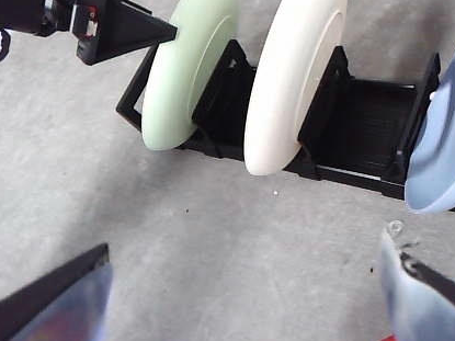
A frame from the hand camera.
Prompt: How far does the plate near (305, 32) sit from the gripper fingertips?
[a] 0.880 meters
[b] 0.254 meters
[c] 0.473 meters
[d] 0.136 meters
Response: b

